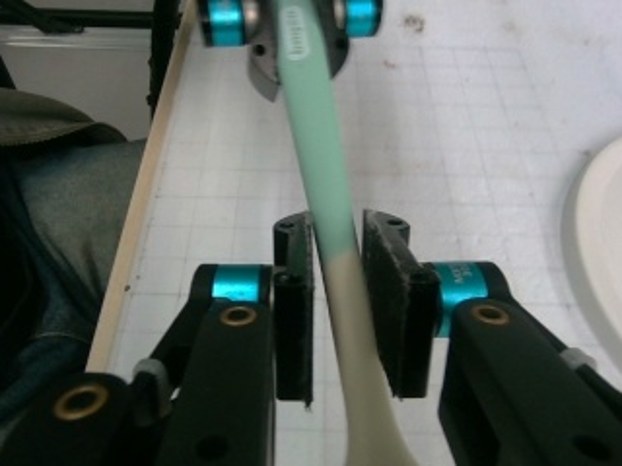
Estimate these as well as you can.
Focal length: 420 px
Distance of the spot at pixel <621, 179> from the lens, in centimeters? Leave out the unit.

23.7

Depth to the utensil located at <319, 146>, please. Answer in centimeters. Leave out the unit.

11.6

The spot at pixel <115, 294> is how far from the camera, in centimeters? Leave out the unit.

20.6

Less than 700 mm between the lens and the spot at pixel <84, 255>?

yes

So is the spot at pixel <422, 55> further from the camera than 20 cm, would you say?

yes

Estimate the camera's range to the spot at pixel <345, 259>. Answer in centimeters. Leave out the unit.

10.0

